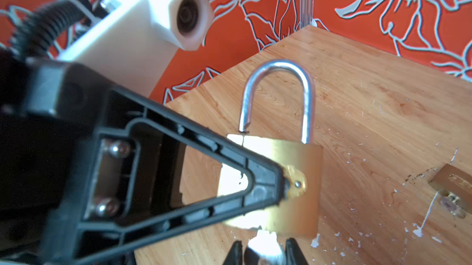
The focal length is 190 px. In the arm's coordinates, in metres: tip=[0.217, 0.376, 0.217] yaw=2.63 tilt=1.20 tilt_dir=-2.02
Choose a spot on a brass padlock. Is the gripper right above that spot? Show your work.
Brass padlock: at (295, 188)
Going straight down, the gripper lands at: (262, 248)
Gap right in the image ~ 0.019 m
Gap up in the image ~ 0.017 m
Image right, in the arm's axes = (cos(yaw), sin(yaw)) = (cos(2.63), sin(2.63)) = (-0.872, 0.490)
Image up, in the arm's axes = (-sin(yaw), cos(yaw)) = (-0.490, -0.872)
Move = gap right * image right + gap up * image up = 0.019 * (-0.872, 0.490) + 0.017 * (-0.490, -0.872) = (-0.025, -0.006) m
Target = tip + move = (0.217, 0.376) + (-0.025, -0.006) = (0.192, 0.370) m
Distance to move = sqrt((-0.025)**2 + (-0.006)**2) = 0.026 m
Lined up (within 0.02 m)? 0.026 >= 0.02, so no
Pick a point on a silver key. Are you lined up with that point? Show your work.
Silver key: at (265, 262)
Going straight down, the gripper lands at: (262, 248)
Gap right in the image ~ 0.003 m
Gap up in the image ~ -0.007 m
Image right, in the arm's axes = (cos(yaw), sin(yaw)) = (cos(2.63), sin(2.63)) = (-0.872, 0.490)
Image up, in the arm's axes = (-sin(yaw), cos(yaw)) = (-0.490, -0.872)
Move = gap right * image right + gap up * image up = 0.003 * (-0.872, 0.490) + (-0.007) * (-0.490, -0.872) = (0.001, 0.008) m
Target = tip + move = (0.217, 0.376) + (0.001, 0.008) = (0.218, 0.384) m
Distance to move = sqrt(0.001**2 + 0.008**2) = 0.008 m
Lined up (within 0.02 m)? 0.008 < 0.02, so yes
